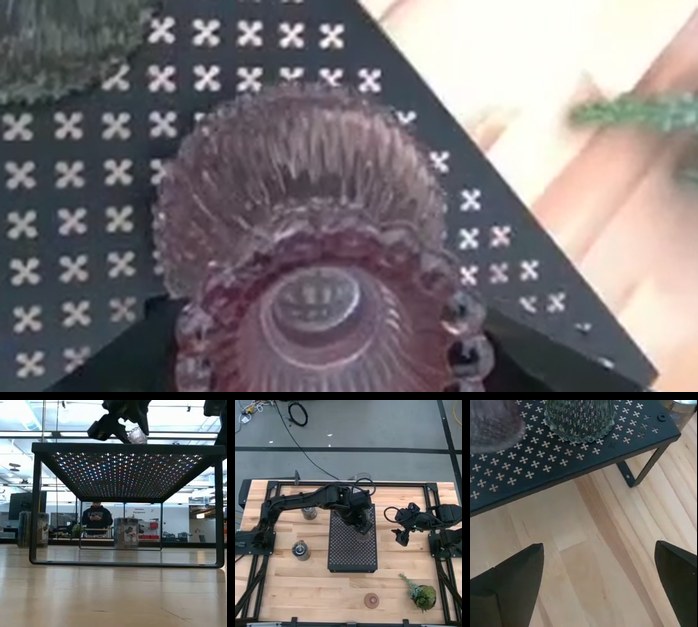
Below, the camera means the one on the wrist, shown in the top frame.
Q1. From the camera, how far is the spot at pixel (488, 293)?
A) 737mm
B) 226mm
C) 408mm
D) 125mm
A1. B

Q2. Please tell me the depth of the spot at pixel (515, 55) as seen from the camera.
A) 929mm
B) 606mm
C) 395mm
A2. C

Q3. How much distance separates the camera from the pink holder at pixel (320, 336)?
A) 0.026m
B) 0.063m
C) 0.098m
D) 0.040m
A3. C

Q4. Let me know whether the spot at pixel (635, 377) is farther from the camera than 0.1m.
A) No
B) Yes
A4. B

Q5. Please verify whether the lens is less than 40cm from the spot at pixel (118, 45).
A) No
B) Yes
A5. B

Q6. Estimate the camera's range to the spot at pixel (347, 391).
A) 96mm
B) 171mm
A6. A

